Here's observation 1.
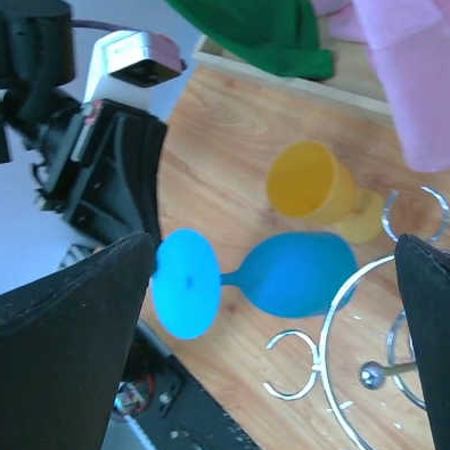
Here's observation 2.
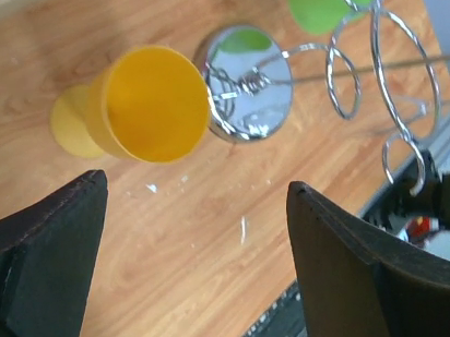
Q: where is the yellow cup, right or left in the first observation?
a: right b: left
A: a
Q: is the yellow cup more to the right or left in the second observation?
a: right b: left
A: b
